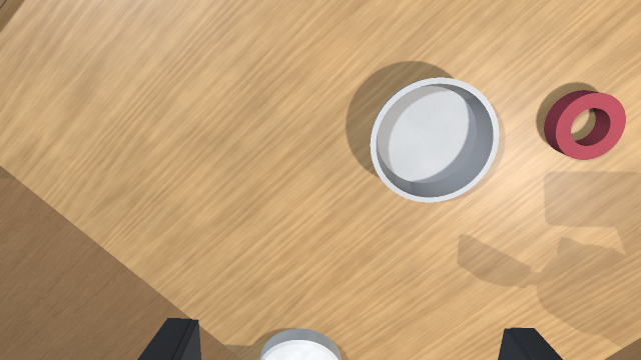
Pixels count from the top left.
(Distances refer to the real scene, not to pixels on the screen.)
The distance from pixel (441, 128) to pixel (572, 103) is 4.1 inches.
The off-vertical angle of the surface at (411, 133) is 90°.
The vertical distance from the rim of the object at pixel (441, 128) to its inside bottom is 1.0 inches.
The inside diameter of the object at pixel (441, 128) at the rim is 3.8 inches.
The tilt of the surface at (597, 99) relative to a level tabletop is 0°.
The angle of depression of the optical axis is 71°.
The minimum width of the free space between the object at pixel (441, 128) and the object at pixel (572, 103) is 2.1 inches.
